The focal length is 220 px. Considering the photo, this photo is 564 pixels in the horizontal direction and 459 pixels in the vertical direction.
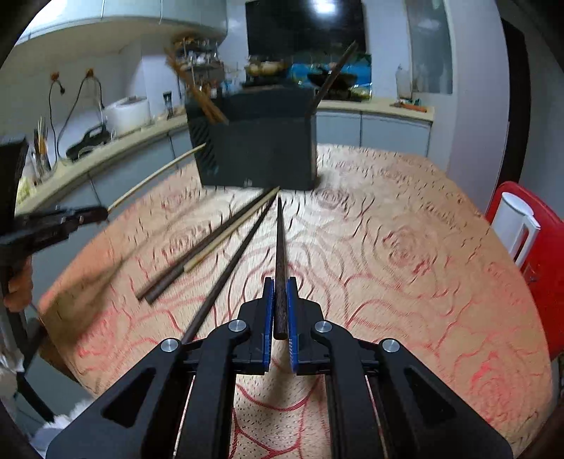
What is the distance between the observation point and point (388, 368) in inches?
1.93

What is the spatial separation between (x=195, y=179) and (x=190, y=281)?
0.955ft

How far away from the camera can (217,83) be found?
1355 millimetres

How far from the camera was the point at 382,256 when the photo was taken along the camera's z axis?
21.0 cm

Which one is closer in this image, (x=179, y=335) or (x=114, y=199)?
(x=179, y=335)

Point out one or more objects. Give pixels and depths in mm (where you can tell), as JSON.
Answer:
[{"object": "dark brown chopstick", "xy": [279, 254]}, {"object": "holder", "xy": [257, 148], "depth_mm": 313}]

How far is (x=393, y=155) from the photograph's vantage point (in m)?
0.487

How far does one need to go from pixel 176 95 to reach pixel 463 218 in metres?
1.664

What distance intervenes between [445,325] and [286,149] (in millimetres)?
293

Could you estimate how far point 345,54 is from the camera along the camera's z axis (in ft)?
0.594

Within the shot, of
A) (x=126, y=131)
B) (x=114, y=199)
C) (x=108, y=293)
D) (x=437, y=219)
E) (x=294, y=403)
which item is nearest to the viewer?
(x=294, y=403)

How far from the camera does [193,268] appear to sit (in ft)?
0.705

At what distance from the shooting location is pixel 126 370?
11.6 centimetres

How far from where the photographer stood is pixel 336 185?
0.350 meters

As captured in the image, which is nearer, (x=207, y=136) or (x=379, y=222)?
(x=379, y=222)

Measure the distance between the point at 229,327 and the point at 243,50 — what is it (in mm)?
1949

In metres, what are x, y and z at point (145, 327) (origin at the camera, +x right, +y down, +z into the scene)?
(-0.122, 0.087, 0.155)

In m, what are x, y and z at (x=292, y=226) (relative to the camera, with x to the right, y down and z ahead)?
(0.015, -0.006, 0.264)
